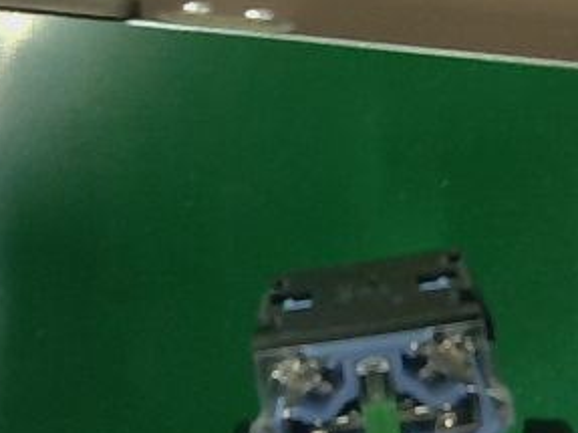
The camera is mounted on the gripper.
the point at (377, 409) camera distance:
5.1 inches
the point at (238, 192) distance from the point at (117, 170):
1.1 inches
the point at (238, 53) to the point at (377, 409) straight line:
4.2 inches
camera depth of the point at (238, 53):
8.4 inches
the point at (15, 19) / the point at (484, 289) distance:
5.0 inches
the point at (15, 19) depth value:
8.3 inches
